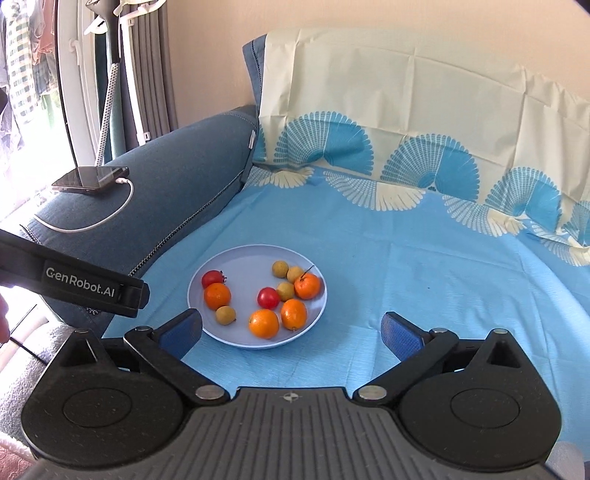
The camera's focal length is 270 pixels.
From this vantage point, how far off is the surface at (196, 93)?
A: 0.504 m
B: 0.274 m
C: 0.926 m
=> C
From where the camera stands, is the surface at (130, 53) or the surface at (145, 312) closer?
A: the surface at (145, 312)
B: the surface at (130, 53)
=> A
Next, the distance between the surface at (130, 53) and the surface at (306, 290).
A: 0.862 m
B: 0.534 m
C: 1.390 m
=> A
Compute the depth difference, the surface at (472, 239) minus the surface at (160, 205).
A: 0.087 m
B: 0.178 m
C: 0.042 m
=> A
How far is the surface at (301, 370) located from the surface at (145, 312)?
A: 0.127 m
B: 0.232 m
=> B
In this picture, how far from the camera is the surface at (301, 370)?
A: 0.314 m
B: 0.200 m
=> A
What distance is the surface at (306, 290) from the camera at?
A: 0.043 m
B: 0.186 m
C: 0.089 m
D: 0.387 m
=> D
